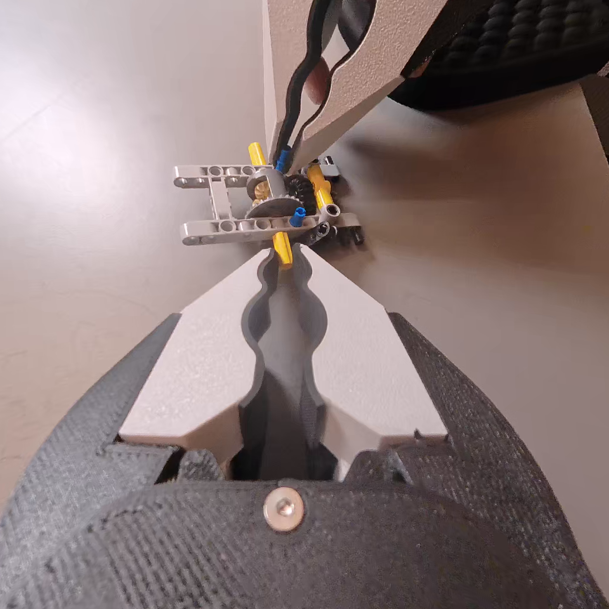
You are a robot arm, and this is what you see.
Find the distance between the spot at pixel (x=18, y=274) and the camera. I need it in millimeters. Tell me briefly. The spot at pixel (x=18, y=274) is at a depth of 148 mm.
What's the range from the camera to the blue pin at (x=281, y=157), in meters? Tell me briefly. The blue pin at (x=281, y=157) sits 0.154 m from the camera.
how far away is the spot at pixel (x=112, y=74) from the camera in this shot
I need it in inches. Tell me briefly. In camera coordinates, the spot at pixel (x=112, y=74) has a depth of 7.4 in.
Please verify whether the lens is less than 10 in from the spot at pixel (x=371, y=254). Yep
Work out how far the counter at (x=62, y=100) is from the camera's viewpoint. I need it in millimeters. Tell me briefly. From the viewpoint of this photo, the counter at (x=62, y=100) is 179 mm away.
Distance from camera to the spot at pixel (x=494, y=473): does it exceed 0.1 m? Nope
